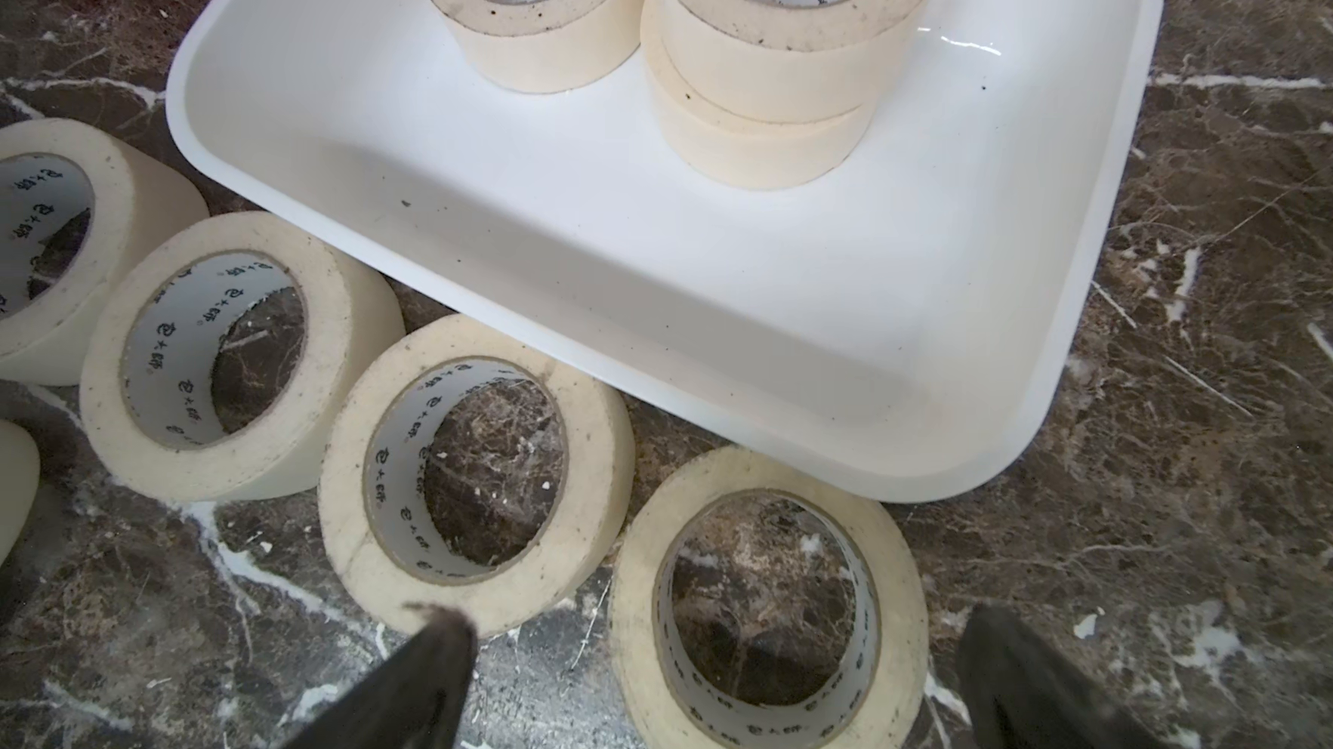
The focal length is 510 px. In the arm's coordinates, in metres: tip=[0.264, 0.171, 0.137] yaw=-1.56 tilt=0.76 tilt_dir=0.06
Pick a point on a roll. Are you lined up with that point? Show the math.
Roll: at (162, 442)
Where the gripper would land if lowered straight down: (736, 566)
Offset right in the picture: about -0.230 m
Offset up in the picture: about 0.042 m
Picture right, in the arm's axes = (cos(yaw), sin(yaw)) = (cos(-1.56), sin(-1.56)) = (0.011, -1.000)
Picture up, in the arm's axes = (-sin(yaw), cos(yaw)) = (1.000, 0.011)
Move = offset right * picture right + offset up * picture up = -0.230 * (0.011, -1.000) + 0.042 * (1.000, 0.011) = (0.039, 0.230) m
New position = tip + move = (0.264, 0.171) + (0.039, 0.230) = (0.303, 0.401) m
Length of the move = sqrt(0.039^2 + 0.230^2) = 0.233 m
Lined up (within 0.02 m)? 0.233 >= 0.02, so no
